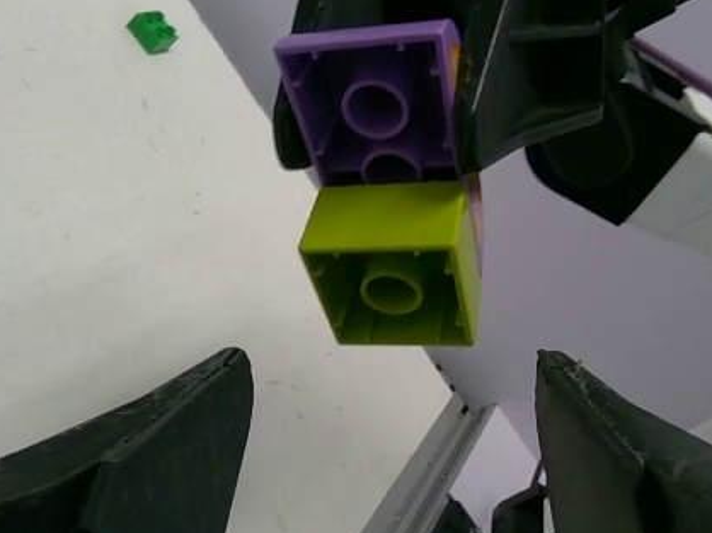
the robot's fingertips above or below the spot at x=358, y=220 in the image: Below.
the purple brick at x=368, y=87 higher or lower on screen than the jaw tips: Higher.
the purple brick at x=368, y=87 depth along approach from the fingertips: 0.036 m.
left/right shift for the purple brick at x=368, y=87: 0.004 m left.
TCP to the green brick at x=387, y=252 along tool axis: 0.010 m.
